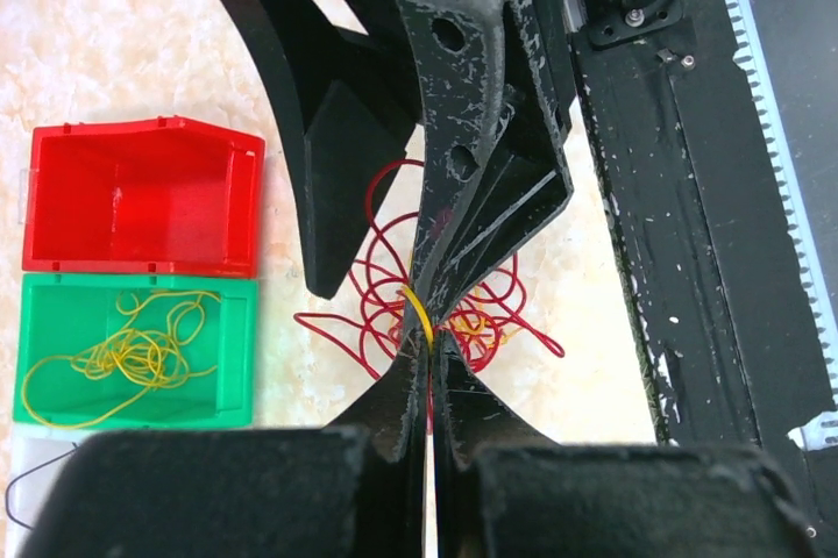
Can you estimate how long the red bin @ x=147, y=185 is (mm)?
185

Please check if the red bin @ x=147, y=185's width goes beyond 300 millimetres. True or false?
false

